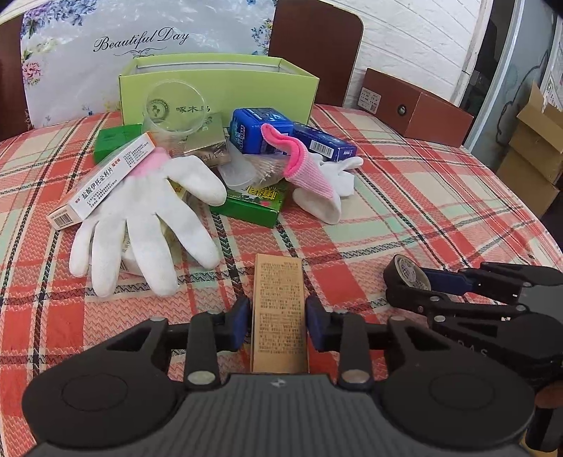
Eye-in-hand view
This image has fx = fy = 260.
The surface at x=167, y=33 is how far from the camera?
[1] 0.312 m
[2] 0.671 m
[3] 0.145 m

[1]

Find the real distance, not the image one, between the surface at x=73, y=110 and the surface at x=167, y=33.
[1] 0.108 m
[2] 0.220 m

[2]

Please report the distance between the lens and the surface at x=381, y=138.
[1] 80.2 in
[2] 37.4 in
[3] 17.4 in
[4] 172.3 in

[3]

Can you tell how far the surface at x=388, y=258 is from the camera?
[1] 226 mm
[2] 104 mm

[1]

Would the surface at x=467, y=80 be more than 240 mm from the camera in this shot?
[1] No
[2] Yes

[2]

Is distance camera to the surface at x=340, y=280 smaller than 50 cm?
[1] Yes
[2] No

[1]

